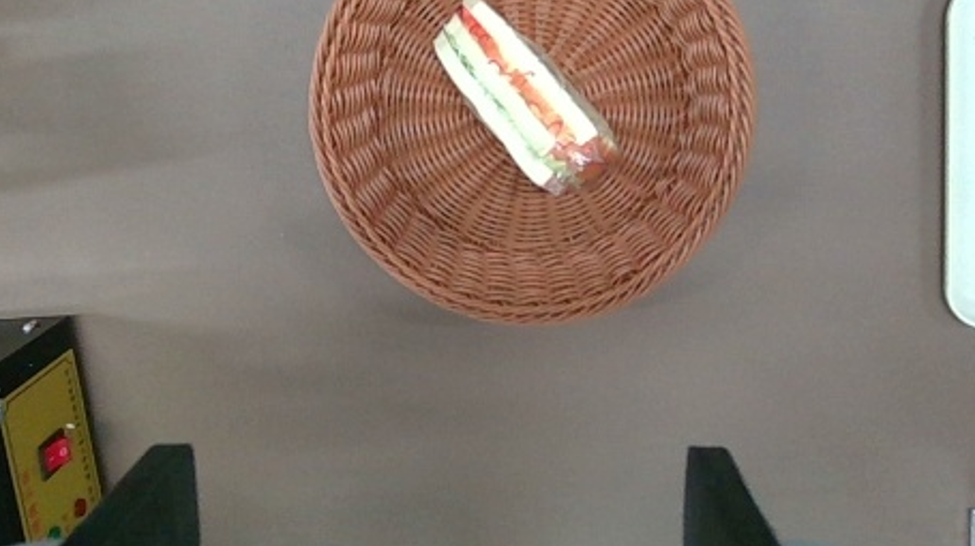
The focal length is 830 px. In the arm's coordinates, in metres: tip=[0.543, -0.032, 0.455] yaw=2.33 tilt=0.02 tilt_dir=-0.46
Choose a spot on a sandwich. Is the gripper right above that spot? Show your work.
Sandwich: pixel (523, 93)
Going straight down, the gripper lands at: (503, 159)
Gap right in the picture ≈ 0.016 m
Gap up in the picture ≈ 0.053 m
Picture right, in the arm's axes = (cos(yaw), sin(yaw)) = (cos(2.33), sin(2.33)) = (-0.688, 0.725)
Picture up, in the arm's axes = (-sin(yaw), cos(yaw)) = (-0.725, -0.688)
Move = gap right × picture right + gap up × picture up = 0.016 × (-0.688, 0.725) + 0.053 × (-0.725, -0.688) = (-0.049, -0.025) m
Target = tip + move = (0.543, -0.032) + (-0.049, -0.025) = (0.494, -0.057) m
Distance to move = √((-0.049)² + (-0.025)²) = 0.055 m
Lined up (within 0.02 m)? 0.055 ≥ 0.02, so no
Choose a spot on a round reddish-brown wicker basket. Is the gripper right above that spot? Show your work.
Round reddish-brown wicker basket: pixel (397, 183)
Going straight down, the gripper lands at: (503, 159)
Gap right in the picture ≈ -0.076 m
Gap up in the picture ≈ -0.016 m
Picture right, in the arm's axes = (cos(yaw), sin(yaw)) = (cos(2.33), sin(2.33)) = (-0.688, 0.725)
Picture up, in the arm's axes = (-sin(yaw), cos(yaw)) = (-0.725, -0.688)
Move = gap right × picture right + gap up × picture up = -0.076 × (-0.688, 0.725) + (-0.016) × (-0.725, -0.688) = (0.064, -0.044) m
Target = tip + move = (0.543, -0.032) + (0.064, -0.044) = (0.607, -0.076) m
Distance to move = √(0.064² + (-0.044)²) = 0.078 m
Lined up (within 0.02 m)? 0.078 ≥ 0.02, so no
